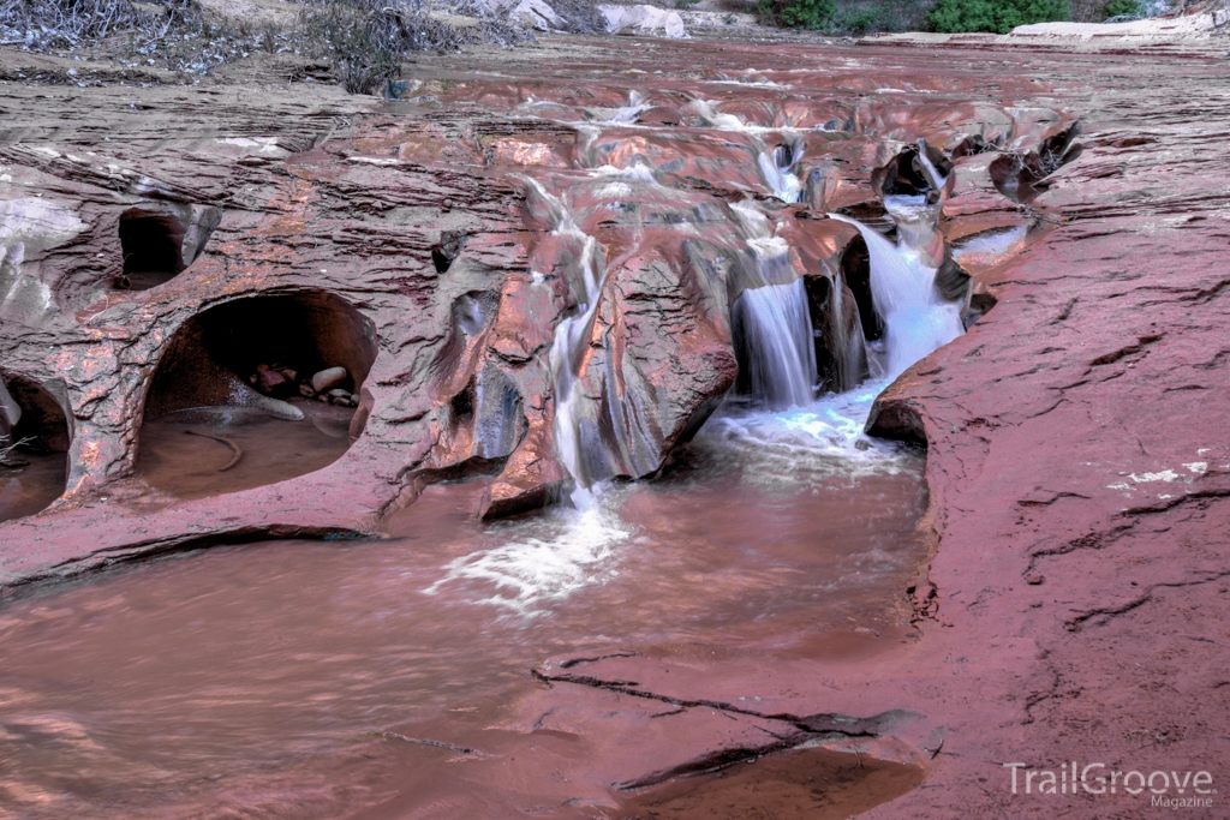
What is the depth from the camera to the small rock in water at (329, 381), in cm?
625.0
